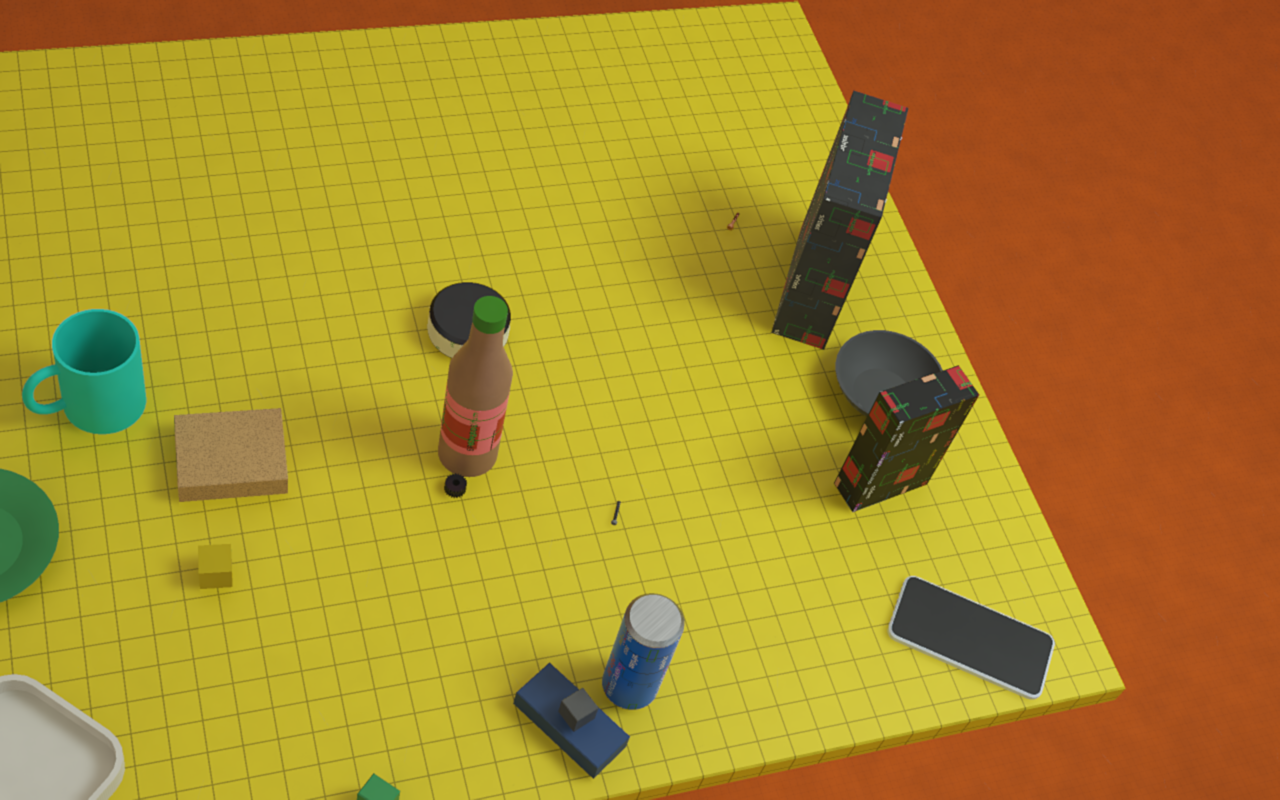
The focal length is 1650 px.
**Question:** What depth does the camera see the box near (905, 437) at? Tell me briefly.
**Answer:** I'd estimate 159 cm.

**Question:** how wide the bottle near (477, 394) is? Tell me briefly.
**Answer:** It's about 6 cm across.

**Question:** Next, the distance between the bottle near (477, 394) and the box near (905, 437). Tell me briefly.
**Answer:** About 41 cm.

